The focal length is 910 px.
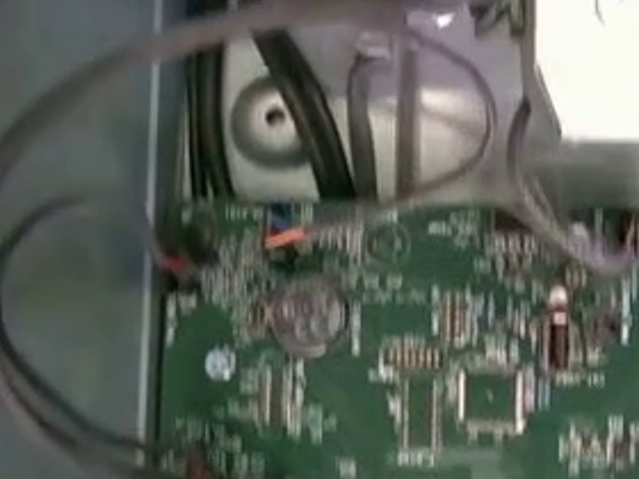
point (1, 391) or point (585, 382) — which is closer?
point (1, 391)

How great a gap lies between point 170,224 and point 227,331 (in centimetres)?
3.2

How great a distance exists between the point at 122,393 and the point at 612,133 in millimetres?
137

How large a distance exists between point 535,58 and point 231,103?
125 mm

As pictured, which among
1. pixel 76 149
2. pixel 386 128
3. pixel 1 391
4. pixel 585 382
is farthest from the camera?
pixel 386 128

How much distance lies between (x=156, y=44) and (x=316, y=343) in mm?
103

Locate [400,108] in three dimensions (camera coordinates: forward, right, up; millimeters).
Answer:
(253, 23, 37)

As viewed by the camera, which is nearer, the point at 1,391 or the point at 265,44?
the point at 1,391

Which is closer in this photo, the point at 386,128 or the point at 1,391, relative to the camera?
the point at 1,391

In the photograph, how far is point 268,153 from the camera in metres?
0.26

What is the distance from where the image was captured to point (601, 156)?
24.3 cm

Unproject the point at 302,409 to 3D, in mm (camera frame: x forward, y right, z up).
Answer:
(243, -4, -45)

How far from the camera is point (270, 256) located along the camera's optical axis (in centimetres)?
24.5

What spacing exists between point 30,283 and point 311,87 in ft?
0.34

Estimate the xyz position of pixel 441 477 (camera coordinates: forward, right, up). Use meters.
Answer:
(0.238, 0.032, -0.062)

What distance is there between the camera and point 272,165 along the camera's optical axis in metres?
0.26

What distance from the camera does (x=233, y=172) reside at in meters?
0.26

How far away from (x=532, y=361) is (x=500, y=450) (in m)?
0.03

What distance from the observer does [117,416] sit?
22.7 cm

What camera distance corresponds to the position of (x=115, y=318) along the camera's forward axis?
22.3 centimetres

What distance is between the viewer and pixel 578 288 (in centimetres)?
23.2

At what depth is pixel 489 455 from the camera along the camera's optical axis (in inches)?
9.28

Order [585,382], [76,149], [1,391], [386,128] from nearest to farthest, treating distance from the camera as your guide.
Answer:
[1,391] → [76,149] → [585,382] → [386,128]
